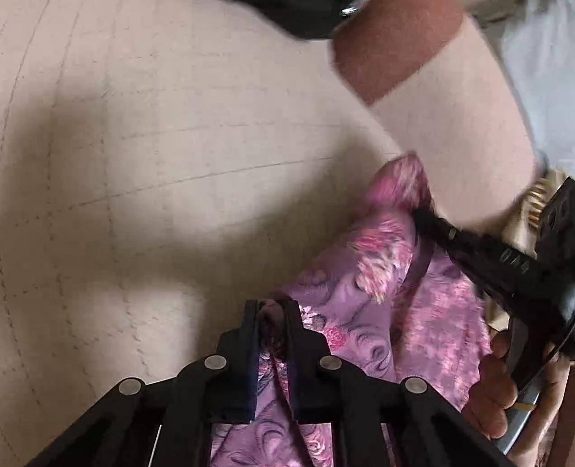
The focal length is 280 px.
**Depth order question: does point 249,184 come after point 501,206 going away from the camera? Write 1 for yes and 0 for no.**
0

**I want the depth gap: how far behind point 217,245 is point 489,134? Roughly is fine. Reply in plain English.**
Subtracting the depth of point 217,245 from that of point 489,134 gives 16 centimeters.

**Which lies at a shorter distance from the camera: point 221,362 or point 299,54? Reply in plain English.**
Of point 221,362 and point 299,54, the lower depth value goes to point 221,362.

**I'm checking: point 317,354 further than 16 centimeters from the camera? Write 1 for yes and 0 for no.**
0

